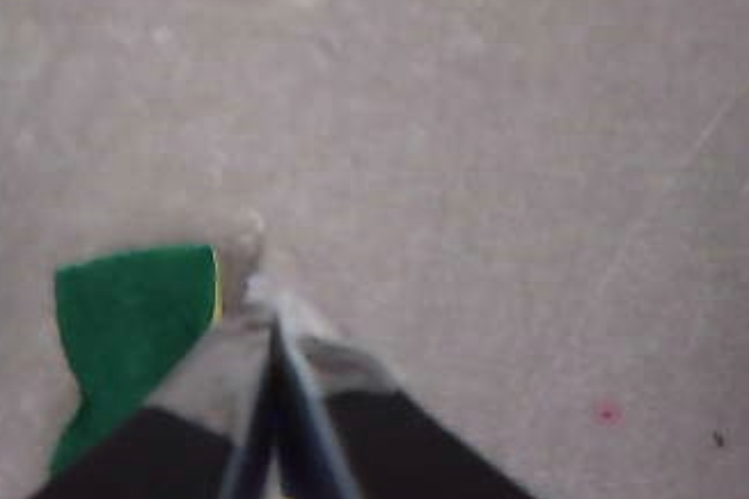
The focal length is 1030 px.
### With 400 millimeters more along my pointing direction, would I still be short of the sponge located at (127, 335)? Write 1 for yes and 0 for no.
0

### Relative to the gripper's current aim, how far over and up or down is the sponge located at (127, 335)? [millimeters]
left 56 millimeters and down 148 millimeters

